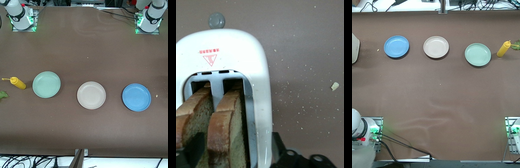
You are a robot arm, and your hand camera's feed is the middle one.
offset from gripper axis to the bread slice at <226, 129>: left by 0.01 m, then up by 0.03 m
